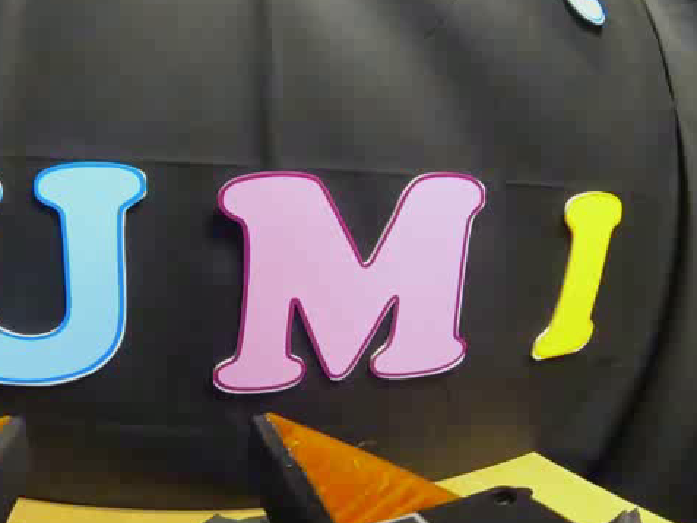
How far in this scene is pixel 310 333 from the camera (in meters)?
0.563

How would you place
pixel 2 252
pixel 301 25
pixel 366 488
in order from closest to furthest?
pixel 366 488, pixel 2 252, pixel 301 25

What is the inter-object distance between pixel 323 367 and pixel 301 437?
453mm

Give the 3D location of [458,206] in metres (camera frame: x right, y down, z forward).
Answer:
(0.144, -0.072, 0.589)

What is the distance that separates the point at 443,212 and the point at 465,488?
573 millimetres

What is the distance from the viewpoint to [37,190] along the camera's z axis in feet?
1.378

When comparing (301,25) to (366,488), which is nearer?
(366,488)

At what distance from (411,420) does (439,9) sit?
2.057 ft

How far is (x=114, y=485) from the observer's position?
565 mm

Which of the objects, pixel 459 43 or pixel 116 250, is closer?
pixel 116 250

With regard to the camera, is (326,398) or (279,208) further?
(326,398)

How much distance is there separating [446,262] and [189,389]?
36.4 centimetres

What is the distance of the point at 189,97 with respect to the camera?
1.543 feet

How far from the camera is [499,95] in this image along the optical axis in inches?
23.49

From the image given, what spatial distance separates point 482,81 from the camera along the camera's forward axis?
587 millimetres

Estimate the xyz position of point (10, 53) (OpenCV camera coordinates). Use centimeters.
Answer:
(-36.5, -27.7, 38.1)

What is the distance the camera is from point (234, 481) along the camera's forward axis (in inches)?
24.31

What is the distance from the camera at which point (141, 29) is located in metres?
0.439

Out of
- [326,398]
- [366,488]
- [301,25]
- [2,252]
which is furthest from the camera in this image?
[326,398]

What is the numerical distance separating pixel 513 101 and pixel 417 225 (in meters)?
0.253

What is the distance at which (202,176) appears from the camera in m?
0.488

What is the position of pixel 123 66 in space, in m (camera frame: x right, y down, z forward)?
(-0.237, -0.252, 0.438)
